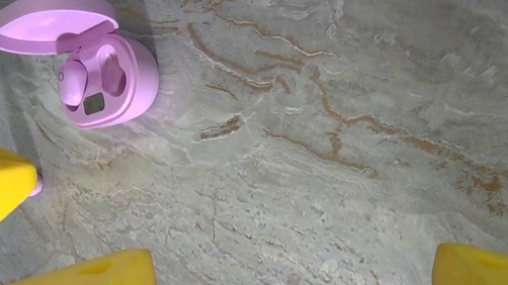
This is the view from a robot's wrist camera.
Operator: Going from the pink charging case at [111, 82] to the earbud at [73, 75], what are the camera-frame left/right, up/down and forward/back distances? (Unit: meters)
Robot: Left: 0.02 meters, up: 0.00 meters, forward: 0.00 meters
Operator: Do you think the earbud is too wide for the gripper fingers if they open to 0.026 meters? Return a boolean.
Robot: False
